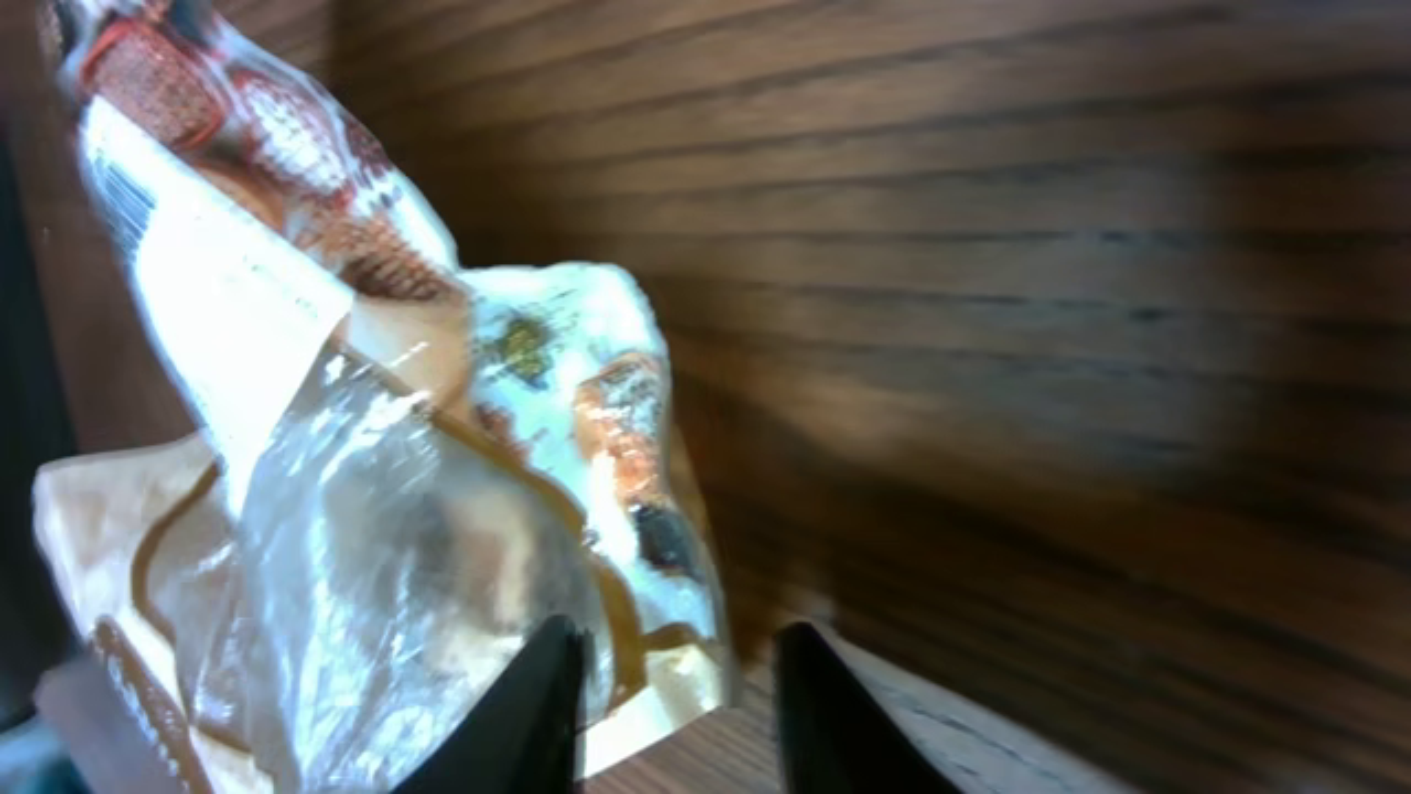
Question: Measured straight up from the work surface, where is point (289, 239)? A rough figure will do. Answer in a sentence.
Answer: It's 0.04 m up.

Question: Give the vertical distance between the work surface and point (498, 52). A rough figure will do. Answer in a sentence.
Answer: It's 0.00 m up.

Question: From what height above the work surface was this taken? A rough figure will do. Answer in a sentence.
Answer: It's 0.09 m up.

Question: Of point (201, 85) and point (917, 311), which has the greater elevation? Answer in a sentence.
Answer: Point (201, 85) is higher.

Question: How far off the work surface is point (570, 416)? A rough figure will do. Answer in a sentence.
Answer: It's 0.02 m up.

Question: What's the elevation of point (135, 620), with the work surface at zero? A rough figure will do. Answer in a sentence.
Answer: Its height is 0.04 m.

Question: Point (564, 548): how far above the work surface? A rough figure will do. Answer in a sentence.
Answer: Its height is 0.02 m.

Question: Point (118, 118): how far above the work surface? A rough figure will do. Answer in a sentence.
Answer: Its height is 0.05 m.

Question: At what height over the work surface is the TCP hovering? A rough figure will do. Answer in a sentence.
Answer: The drop is 0.02 m.

